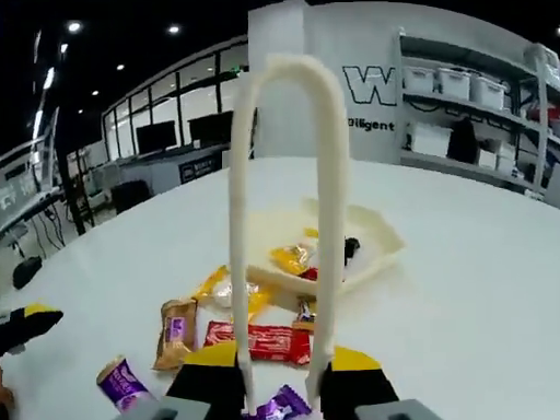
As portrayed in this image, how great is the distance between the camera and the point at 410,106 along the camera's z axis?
198.8 centimetres

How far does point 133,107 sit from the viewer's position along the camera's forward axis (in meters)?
4.19

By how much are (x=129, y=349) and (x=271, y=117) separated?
8.508 feet

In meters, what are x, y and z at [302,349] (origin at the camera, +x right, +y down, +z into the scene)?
(0.017, 0.104, 0.150)

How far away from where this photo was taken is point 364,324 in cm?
17.7

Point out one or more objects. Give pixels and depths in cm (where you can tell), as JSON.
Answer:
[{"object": "large white round table", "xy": [485, 328]}, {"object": "red packet", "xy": [268, 342], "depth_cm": 15.3}, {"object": "pale yellow tray", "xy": [381, 246], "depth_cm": 27.3}]

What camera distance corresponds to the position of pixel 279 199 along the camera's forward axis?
0.50m

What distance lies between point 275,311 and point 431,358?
0.492ft

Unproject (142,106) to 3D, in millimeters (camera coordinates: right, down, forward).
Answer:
(-2961, -2387, 4072)

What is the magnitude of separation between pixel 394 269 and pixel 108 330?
1.096ft

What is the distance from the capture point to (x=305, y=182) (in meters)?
0.62

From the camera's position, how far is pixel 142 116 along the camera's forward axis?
4155 mm

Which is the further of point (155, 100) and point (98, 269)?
point (155, 100)

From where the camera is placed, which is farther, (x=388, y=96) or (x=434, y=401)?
(x=388, y=96)

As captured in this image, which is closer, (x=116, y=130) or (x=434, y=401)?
(x=434, y=401)

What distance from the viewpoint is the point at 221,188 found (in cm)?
62.6

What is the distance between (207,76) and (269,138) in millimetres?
1963

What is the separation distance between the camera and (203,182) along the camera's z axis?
28.51 inches
